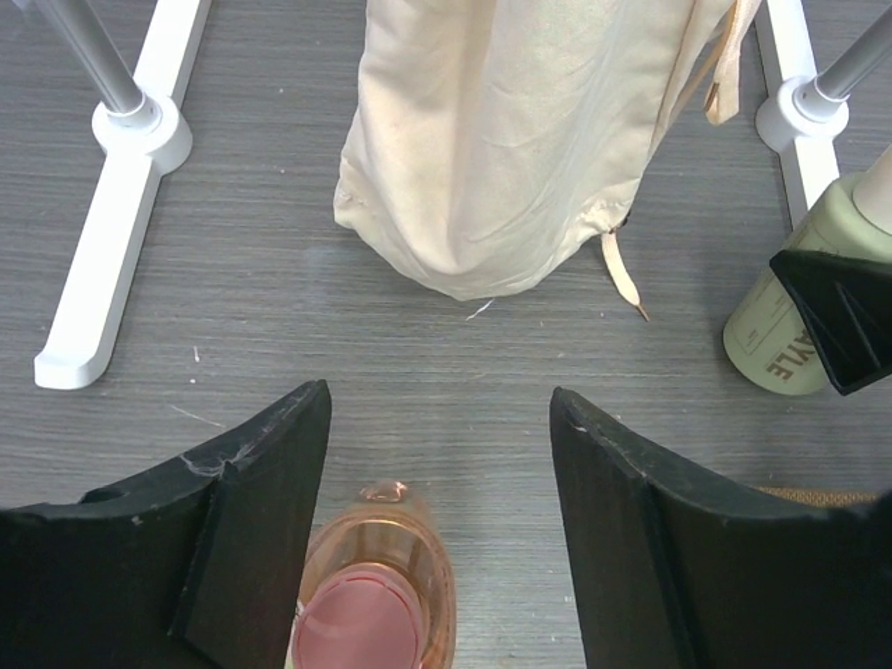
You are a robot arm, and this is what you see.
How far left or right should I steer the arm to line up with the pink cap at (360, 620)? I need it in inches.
left: 0.7 in
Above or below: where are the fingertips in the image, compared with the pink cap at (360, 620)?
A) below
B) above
B
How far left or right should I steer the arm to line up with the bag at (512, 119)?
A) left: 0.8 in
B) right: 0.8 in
B
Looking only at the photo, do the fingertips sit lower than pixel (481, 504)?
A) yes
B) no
B
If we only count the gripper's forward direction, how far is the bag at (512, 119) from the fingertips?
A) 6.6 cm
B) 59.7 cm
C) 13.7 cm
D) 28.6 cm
A
